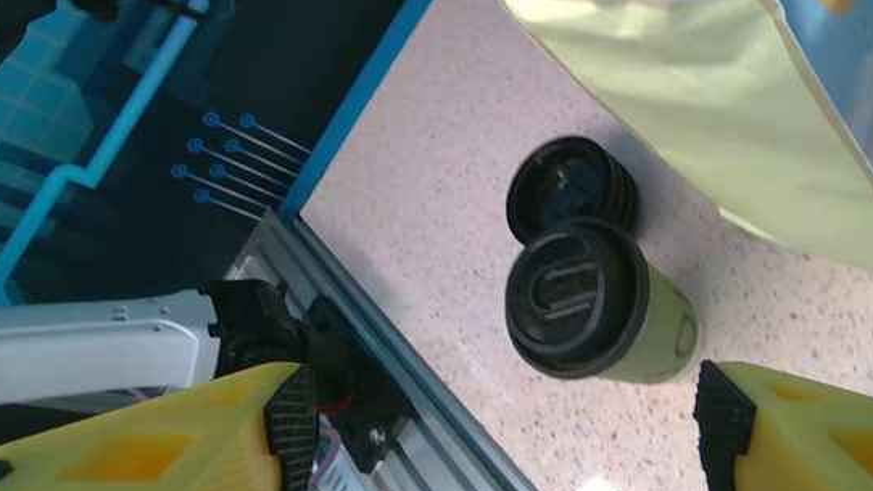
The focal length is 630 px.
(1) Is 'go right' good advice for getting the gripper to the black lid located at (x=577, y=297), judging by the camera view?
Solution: yes
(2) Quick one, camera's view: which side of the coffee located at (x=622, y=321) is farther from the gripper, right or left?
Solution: right
